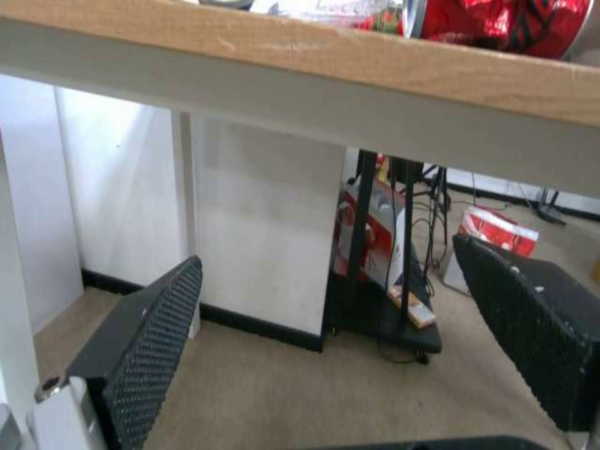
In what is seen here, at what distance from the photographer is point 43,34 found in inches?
8.42

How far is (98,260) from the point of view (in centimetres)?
109.7

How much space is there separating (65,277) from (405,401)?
1.163 m

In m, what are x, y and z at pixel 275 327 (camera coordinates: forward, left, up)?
(1.067, 0.089, -0.252)

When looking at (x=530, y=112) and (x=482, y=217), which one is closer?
(x=530, y=112)

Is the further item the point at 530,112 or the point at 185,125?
the point at 185,125

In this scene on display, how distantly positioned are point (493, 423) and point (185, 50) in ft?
3.757

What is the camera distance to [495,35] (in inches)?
8.94

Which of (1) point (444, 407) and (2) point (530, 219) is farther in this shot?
(2) point (530, 219)

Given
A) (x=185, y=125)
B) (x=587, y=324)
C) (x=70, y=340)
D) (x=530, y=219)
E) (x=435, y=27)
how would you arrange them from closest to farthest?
(x=587, y=324) < (x=435, y=27) < (x=185, y=125) < (x=70, y=340) < (x=530, y=219)

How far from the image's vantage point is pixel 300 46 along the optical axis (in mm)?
178

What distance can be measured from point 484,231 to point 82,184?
5.293 feet

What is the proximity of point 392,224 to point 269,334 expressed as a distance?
516 millimetres

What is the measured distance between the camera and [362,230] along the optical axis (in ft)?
3.419

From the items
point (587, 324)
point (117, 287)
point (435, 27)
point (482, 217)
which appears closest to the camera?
point (587, 324)

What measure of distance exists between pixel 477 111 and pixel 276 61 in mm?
129

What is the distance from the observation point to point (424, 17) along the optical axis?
0.735 ft

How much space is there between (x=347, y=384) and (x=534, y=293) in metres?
0.975

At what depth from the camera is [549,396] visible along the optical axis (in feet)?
0.246

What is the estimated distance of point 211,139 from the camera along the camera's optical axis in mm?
900

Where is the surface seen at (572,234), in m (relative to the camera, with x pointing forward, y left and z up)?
(2.432, -2.167, -0.017)

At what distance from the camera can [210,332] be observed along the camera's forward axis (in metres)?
1.064

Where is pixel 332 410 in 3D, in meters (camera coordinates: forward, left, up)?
(0.902, -0.092, -0.396)
